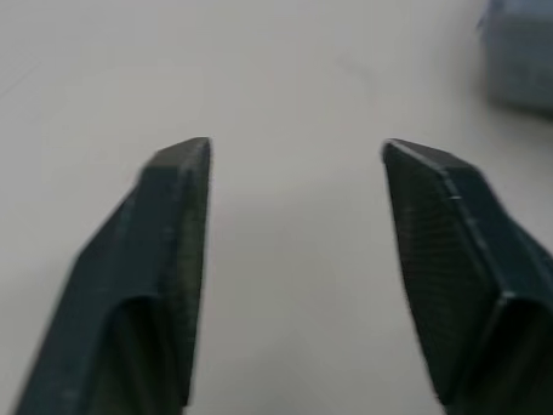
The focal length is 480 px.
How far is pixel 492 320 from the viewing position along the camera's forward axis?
0.198ft

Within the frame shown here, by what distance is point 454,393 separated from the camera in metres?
0.070

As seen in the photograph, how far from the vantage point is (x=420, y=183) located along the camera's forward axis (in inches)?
3.11

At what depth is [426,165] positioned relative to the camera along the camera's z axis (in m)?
0.077

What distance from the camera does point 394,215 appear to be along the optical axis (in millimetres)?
91

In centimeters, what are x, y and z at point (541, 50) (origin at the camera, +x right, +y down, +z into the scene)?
(8.1, -4.8, 14.3)

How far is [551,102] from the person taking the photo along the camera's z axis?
6.03 inches

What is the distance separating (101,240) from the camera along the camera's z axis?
6.5cm

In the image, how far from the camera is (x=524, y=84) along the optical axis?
0.153m

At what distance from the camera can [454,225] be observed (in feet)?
0.216
